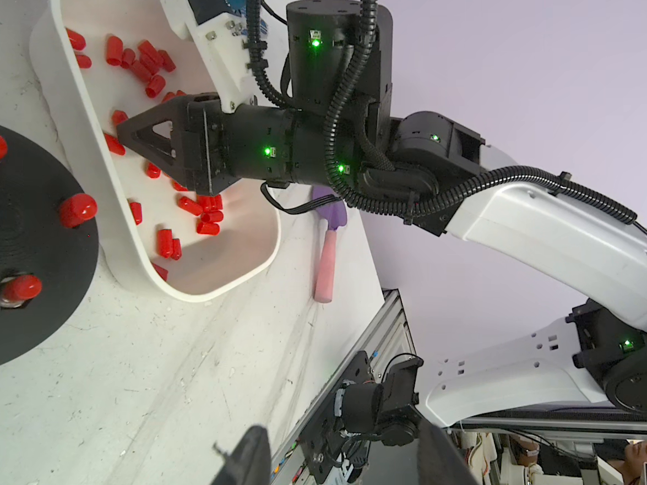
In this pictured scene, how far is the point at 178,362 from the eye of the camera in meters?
0.355

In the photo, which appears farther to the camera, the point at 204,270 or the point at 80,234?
the point at 204,270

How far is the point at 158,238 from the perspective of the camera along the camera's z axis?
0.353 m

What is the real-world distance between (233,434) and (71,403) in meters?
0.159

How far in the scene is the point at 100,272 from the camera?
0.311 m

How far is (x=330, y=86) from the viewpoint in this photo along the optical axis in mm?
251

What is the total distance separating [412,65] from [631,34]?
0.330 meters

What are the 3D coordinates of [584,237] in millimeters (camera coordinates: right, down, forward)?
(190, -3, 256)

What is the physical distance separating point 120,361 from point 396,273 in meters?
0.589

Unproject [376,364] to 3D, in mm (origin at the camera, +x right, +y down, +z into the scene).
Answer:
(98, 207, 673)

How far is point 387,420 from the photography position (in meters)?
0.465

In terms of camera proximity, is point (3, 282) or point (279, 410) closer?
point (3, 282)

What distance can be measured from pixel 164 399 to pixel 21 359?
0.369ft

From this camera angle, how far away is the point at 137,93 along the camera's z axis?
1.190 ft

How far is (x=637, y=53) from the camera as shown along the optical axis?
1.675ft

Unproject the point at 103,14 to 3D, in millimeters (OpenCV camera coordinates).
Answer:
(-184, -180, 325)

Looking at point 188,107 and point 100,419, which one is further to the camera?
point 100,419

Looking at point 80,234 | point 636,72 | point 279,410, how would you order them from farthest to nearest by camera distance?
point 636,72
point 279,410
point 80,234

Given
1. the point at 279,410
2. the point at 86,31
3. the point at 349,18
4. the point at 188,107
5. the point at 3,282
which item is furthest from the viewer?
the point at 279,410

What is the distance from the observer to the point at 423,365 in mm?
462

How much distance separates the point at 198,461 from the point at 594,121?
2.266 ft

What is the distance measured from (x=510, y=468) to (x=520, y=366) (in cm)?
114.6

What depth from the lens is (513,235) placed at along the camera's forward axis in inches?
10.71
